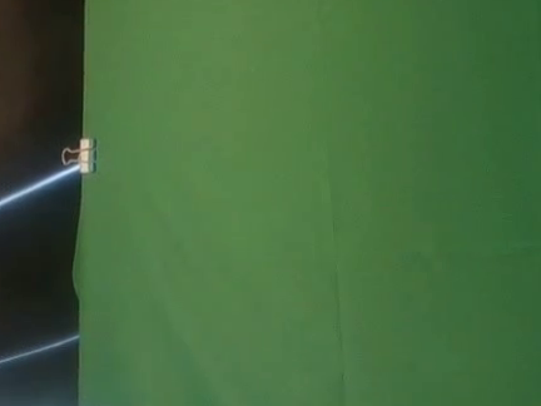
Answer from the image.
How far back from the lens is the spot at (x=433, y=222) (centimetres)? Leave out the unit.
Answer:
82.2
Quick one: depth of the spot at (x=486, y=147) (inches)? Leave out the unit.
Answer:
31.3
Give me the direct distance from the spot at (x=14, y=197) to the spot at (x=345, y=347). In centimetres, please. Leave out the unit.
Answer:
98.5
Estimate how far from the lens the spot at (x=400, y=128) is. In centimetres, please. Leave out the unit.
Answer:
84.4
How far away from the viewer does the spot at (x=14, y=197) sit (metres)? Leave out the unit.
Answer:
1.738
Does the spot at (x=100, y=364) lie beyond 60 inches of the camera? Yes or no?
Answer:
no
